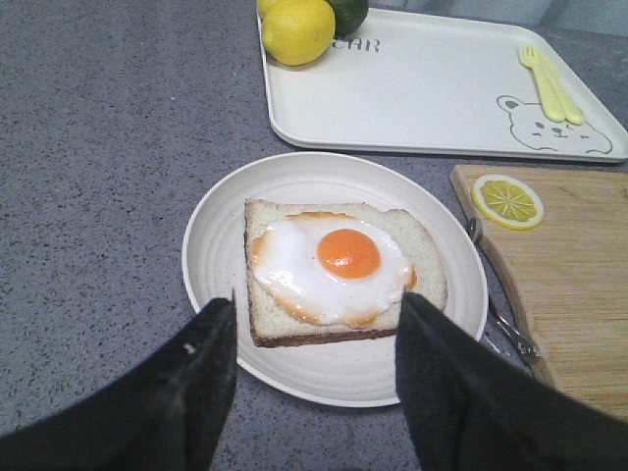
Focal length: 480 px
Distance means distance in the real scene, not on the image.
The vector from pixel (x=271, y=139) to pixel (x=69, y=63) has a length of 202 millimeters.
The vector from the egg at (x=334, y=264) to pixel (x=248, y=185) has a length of 94 millimeters.
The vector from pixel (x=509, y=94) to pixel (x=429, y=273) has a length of 313 millimeters.
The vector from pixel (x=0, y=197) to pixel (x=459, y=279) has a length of 321 millimeters.
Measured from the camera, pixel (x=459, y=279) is 337 millimeters away.
